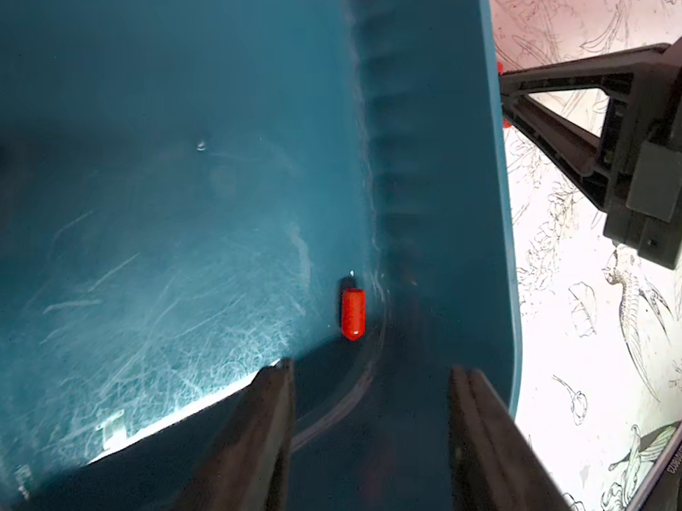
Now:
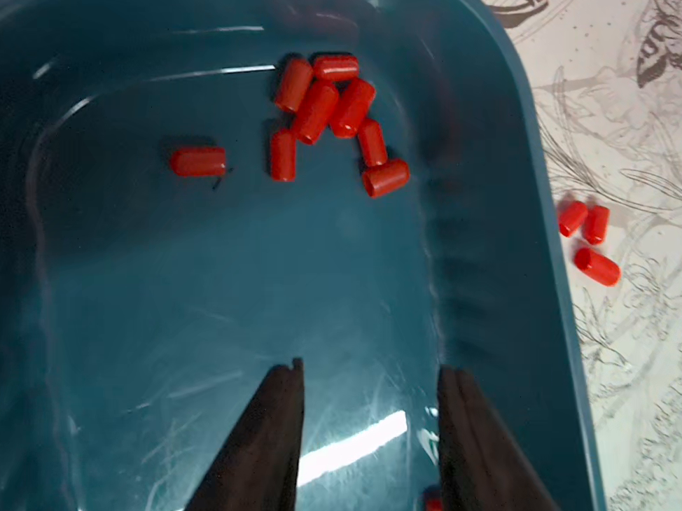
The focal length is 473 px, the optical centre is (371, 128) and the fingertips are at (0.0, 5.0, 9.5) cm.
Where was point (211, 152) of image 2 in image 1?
out of view
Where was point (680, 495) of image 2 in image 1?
[543, 318]
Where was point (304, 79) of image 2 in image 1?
out of view
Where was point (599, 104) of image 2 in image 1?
out of view
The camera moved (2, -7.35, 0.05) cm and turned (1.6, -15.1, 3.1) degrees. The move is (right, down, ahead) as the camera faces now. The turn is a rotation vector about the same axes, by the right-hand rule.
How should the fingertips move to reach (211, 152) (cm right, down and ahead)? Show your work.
In image 1: out of view, so can't triangulate
Depth ≈ 16.2 cm
Right of the camera = (x - centre x) * depth / focal length = (211 - 371) * 16.2 / 473 = -5.5 cm
Down from the camera = (y - centre y) * depth / focal length = (152 - 128) * 16.2 / 473 = 0.8 cm
Offset = (right, down, depth) - fingertips = (-5.5, 0.8, 16.2) - (0.0, 5.0, 9.5) = (-5.5, -4.2, 6.7) cm
Is that point where the fingertips would close? no
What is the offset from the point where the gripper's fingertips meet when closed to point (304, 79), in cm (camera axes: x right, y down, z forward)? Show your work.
In image 1: out of view, so can't triangulate
Depth ≈ 17.6 cm
Right of the camera = (x - centre x) * depth / focal length = (304 - 371) * 17.6 / 473 = -2.5 cm
Down from the camera = (y - centre y) * depth / focal length = (79 - 128) * 17.6 / 473 = -1.8 cm
Offset = (right, down, depth) - fingertips = (-2.5, -1.8, 17.6) - (0.0, 5.0, 9.5) = (-2.5, -6.8, 8.1) cm
Is that point where the fingertips would close? no
